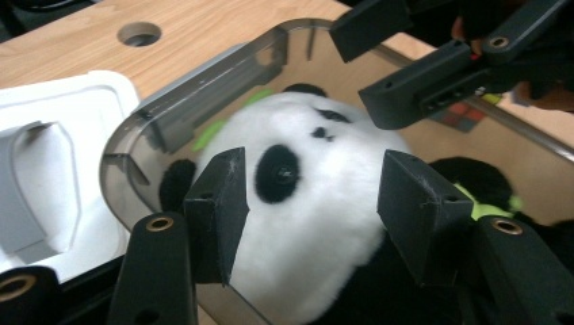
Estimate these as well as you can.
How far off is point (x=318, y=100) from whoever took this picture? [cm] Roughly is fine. 17 centimetres
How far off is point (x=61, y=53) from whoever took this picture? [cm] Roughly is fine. 32 centimetres
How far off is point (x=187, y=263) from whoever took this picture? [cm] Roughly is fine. 6 centimetres
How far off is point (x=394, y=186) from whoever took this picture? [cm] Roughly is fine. 9 centimetres
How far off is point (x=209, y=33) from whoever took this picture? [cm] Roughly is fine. 37 centimetres
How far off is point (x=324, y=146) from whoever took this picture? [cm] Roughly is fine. 13 centimetres
